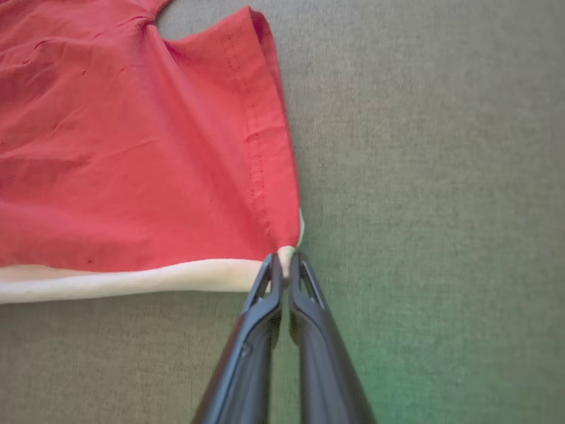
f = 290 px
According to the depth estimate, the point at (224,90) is 169 mm from the camera.
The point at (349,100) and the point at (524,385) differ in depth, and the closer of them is the point at (524,385).
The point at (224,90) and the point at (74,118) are 98 mm apart.
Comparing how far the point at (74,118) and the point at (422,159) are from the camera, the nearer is the point at (422,159).
